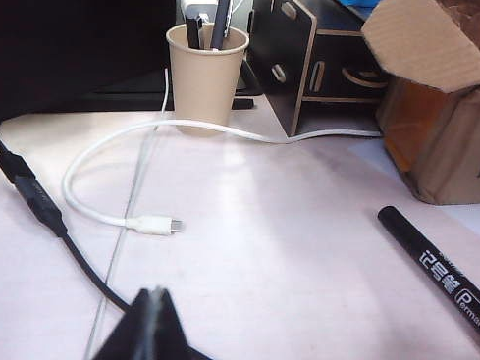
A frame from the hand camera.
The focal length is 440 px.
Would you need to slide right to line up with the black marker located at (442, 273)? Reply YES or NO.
YES.
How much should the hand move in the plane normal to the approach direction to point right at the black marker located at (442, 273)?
16.2 centimeters to the right, then 14.0 centimeters down.
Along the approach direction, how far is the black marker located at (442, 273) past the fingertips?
About 14.0 centimeters.
